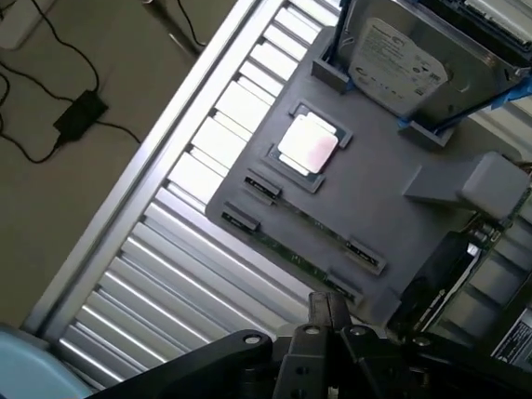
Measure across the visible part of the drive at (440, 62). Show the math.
Actual size ≈ 9.8 cm
Endpoints: (352, 1), (492, 99)
Size in the image = √((492 - 352)² + (99 - 1)²) = 171 px
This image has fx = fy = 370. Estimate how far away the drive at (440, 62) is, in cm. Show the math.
Distance from the camera = focal length · actual size / size in the image = 370 · 9.8 / 171 = 21.2 cm
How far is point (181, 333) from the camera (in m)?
0.349
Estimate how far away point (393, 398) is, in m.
0.074
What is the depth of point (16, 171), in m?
1.226
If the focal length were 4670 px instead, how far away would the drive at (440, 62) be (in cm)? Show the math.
Distance from the camera = focal length · actual size / size in the image = 4670 · 9.8 / 171 = 267.6 cm
